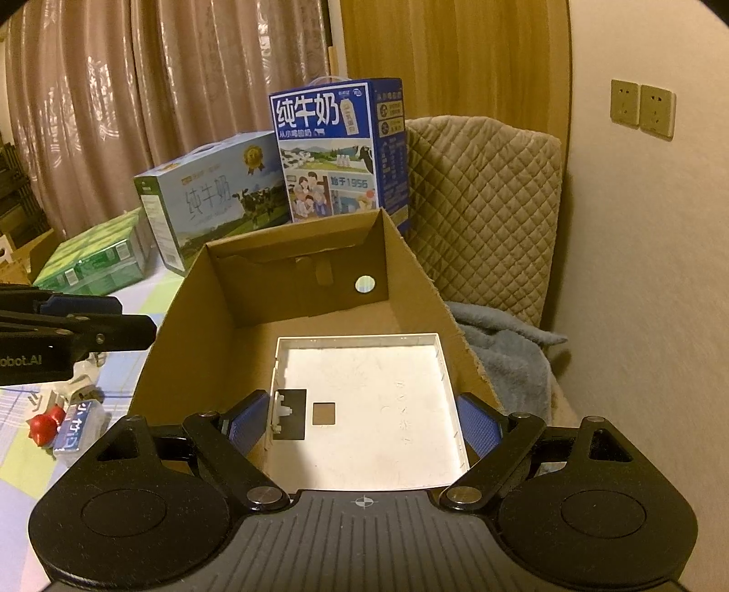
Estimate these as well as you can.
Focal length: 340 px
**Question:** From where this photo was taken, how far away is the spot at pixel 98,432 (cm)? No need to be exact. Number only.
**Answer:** 30

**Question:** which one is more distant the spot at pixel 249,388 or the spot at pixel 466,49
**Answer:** spot at pixel 466,49

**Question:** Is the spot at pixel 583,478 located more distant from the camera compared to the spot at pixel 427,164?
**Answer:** No.

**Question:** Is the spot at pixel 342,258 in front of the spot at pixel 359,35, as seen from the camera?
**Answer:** Yes.

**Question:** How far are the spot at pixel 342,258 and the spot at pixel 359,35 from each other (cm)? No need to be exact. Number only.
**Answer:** 46

